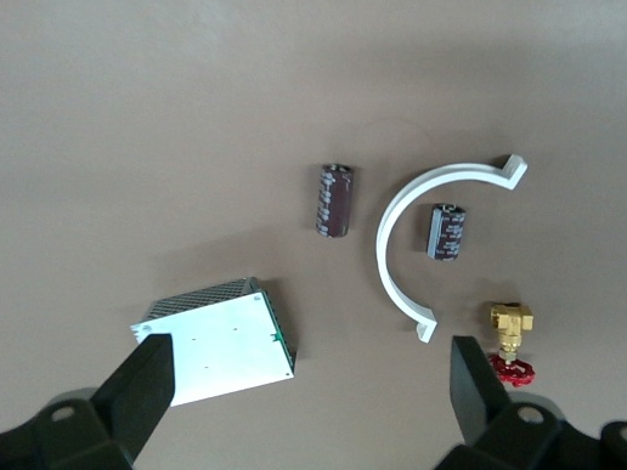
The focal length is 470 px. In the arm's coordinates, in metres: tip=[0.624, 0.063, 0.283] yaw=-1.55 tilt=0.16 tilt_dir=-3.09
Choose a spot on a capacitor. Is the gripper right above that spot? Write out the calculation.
Capacitor: pixel (335, 185)
Going straight down, the gripper lands at: (327, 183)
Error right in the picture ≈ 0.007 m
Error up in the picture ≈ -0.002 m
Picture right, in the arm's axes = (cos(yaw), sin(yaw)) = (cos(-1.55), sin(-1.55)) = (0.021, -1.000)
Picture up, in the arm's axes = (-sin(yaw), cos(yaw)) = (1.000, 0.021)
Move = error right × picture right + error up × picture up = 0.007 × (0.021, -1.000) + (-0.002) × (1.000, 0.021) = (-0.002, -0.007) m
Goal = tip + move = (0.624, 0.063) + (-0.002, -0.007) = (0.622, 0.056) m
Length of the move = √((-0.002)² + (-0.007)²) = 0.007 m
Lined up (within 0.02 m)? 0.007 < 0.02, so yes
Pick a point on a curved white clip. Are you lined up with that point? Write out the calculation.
Curved white clip: pixel (506, 177)
Going straight down, the gripper lands at: (327, 183)
Error right in the picture ≈ 0.158 m
Error up in the picture ≈ 0.000 m
Picture right, in the arm's axes = (cos(yaw), sin(yaw)) = (cos(-1.55), sin(-1.55)) = (0.021, -1.000)
Picture up, in the arm's axes = (-sin(yaw), cos(yaw)) = (1.000, 0.021)
Move = error right × picture right + error up × picture up = 0.158 × (0.021, -1.000) + 0.000 × (1.000, 0.021) = (0.003, -0.158) m
Goal = tip + move = (0.624, 0.063) + (0.003, -0.158) = (0.627, -0.095) m
Length of the move = √(0.003² + (-0.158)²) = 0.158 m
Lined up (within 0.02 m)? 0.158 ≥ 0.02, so no
